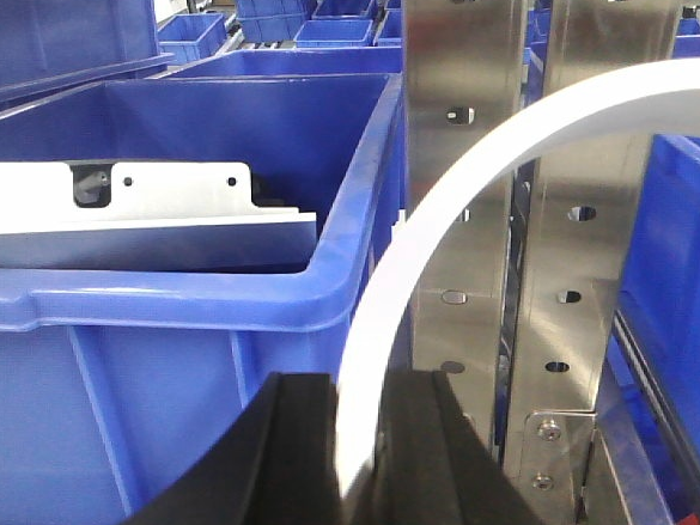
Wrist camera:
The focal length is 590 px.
Given 0.05 meters, is the white PVC pipe strip at (454, 185) nearer the camera than that? Answer yes or no.

no

Say which is nearer to the lens: the blue bin at (192, 304) or the surface at (207, 150). Reply in plain English.

I'd say the blue bin at (192, 304).

Camera-to-surface at (320, 129) range? Reply in plain English.

It's about 0.680 meters away.

What depth would a depth sensor at the camera report for the surface at (360, 193)? Reply in plain English.

0.256 meters.

At what distance from the camera does the surface at (582, 255) appear? Reply in plain English.

Around 0.293 meters.

